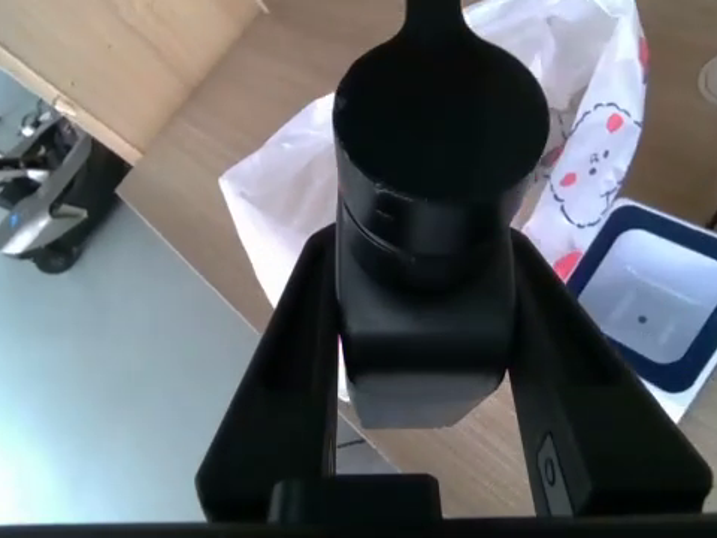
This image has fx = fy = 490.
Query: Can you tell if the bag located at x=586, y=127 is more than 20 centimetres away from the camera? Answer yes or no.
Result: Yes.
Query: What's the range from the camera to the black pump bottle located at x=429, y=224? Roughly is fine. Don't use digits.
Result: Seven centimetres.
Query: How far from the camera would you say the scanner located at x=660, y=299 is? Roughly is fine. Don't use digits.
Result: Twenty-seven centimetres.
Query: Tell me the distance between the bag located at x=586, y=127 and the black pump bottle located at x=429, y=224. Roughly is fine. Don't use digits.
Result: Twenty-nine centimetres.
